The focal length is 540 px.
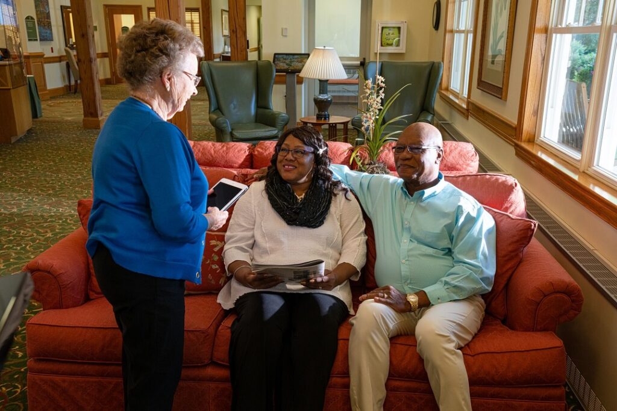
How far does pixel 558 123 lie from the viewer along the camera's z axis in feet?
10.4

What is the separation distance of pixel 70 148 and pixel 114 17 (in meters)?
9.64

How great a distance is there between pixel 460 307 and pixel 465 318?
0.05 m

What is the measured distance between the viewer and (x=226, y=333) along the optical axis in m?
2.04

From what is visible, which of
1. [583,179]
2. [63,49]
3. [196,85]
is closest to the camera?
[196,85]

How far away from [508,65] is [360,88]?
4.37m

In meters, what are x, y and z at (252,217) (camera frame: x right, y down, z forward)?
(-0.24, 0.05, 2.27)

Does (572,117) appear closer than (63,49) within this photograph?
Yes

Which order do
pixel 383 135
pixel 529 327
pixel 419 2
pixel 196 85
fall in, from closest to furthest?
pixel 196 85 < pixel 529 327 < pixel 383 135 < pixel 419 2

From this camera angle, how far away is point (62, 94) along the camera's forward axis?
12.9m

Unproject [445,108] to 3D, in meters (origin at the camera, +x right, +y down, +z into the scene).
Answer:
(1.67, -1.19, 6.56)

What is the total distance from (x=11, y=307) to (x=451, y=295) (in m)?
1.47

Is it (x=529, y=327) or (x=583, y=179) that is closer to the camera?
(x=529, y=327)

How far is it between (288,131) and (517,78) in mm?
2049

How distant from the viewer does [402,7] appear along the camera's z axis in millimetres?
7719

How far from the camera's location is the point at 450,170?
2.80 m

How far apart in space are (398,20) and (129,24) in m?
11.5

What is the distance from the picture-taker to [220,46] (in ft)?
55.5

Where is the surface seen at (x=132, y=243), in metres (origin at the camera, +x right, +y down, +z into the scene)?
(-0.48, 0.10, 1.48)

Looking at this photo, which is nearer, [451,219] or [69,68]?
[451,219]

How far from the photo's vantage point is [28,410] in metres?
2.19

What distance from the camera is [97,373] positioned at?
2080 mm

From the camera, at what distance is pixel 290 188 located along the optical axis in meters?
2.29
